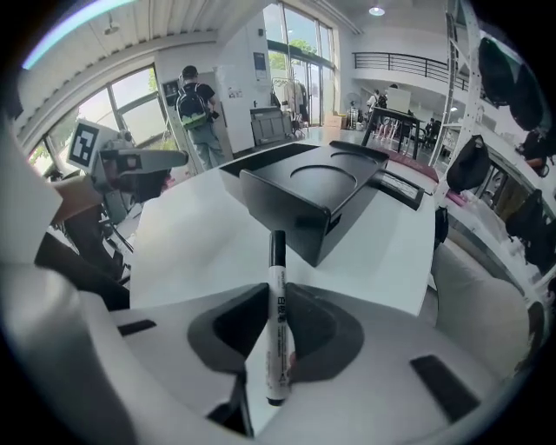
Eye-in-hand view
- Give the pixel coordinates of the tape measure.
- I don't see a tape measure.
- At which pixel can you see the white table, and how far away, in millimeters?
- [201, 230], 209 millimeters
